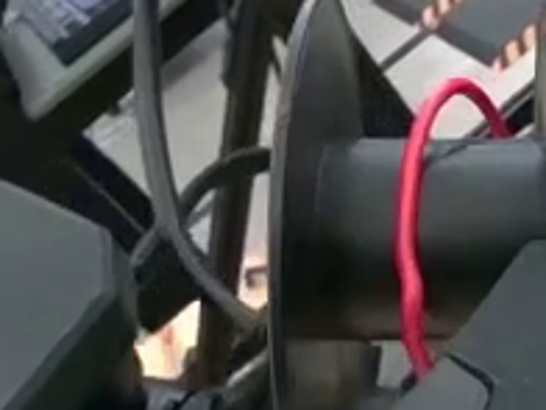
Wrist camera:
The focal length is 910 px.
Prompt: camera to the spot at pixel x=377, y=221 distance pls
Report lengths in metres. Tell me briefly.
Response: The spot at pixel x=377, y=221 has a depth from the camera of 0.122 metres.

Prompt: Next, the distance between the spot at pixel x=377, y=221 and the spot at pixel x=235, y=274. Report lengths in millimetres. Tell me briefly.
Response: distance from the spot at pixel x=377, y=221 to the spot at pixel x=235, y=274 is roughly 510 millimetres

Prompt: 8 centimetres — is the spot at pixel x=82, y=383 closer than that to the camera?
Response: No

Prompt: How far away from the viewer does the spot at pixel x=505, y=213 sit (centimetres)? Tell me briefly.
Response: From the lens, the spot at pixel x=505, y=213 is about 11.6 centimetres away.

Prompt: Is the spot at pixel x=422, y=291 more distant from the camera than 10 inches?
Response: No

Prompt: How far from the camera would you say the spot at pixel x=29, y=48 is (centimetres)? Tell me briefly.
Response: In camera coordinates, the spot at pixel x=29, y=48 has a depth of 105.5 centimetres.

